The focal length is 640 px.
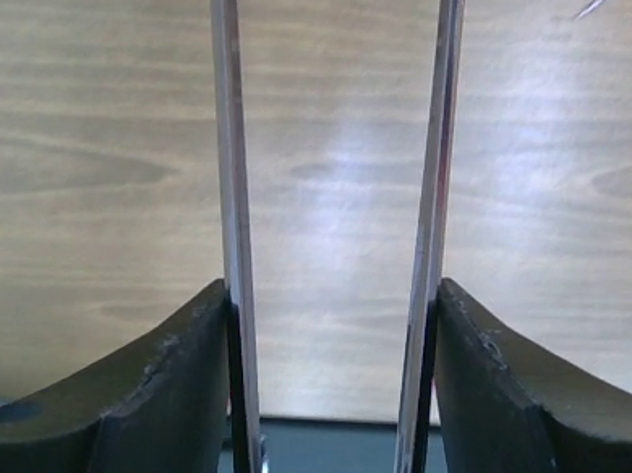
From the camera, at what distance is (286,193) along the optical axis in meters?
0.281

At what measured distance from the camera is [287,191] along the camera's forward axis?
0.920ft

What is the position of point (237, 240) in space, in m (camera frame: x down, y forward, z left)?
(0.002, 0.290, 0.036)

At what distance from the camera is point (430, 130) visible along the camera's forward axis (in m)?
0.268

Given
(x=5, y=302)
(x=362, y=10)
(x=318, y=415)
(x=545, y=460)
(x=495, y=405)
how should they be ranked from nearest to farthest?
1. (x=545, y=460)
2. (x=495, y=405)
3. (x=362, y=10)
4. (x=5, y=302)
5. (x=318, y=415)

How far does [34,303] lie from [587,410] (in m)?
0.284

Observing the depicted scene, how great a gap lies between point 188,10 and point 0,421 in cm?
21.0

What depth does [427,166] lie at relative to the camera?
0.903 feet

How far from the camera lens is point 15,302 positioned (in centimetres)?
30.3

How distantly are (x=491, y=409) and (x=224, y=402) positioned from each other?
0.064 m

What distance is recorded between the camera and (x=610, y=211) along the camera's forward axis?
284mm

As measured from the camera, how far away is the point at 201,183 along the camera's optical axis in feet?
0.914

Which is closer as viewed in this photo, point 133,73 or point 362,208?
point 133,73

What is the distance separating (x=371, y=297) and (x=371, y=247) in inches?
1.05

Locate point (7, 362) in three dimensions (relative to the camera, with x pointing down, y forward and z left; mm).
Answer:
(62, 318, 152)

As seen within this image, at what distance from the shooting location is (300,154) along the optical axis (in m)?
0.273

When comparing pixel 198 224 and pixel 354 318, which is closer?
pixel 198 224

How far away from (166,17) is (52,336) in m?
0.164

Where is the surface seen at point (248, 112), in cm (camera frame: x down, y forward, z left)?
(-5.2, 26.5, 2.8)

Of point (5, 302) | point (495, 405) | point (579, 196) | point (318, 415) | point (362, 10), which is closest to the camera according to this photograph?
point (495, 405)

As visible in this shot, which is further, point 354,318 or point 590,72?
point 354,318

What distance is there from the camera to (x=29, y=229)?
0.944ft

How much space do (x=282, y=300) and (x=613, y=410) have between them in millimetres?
237
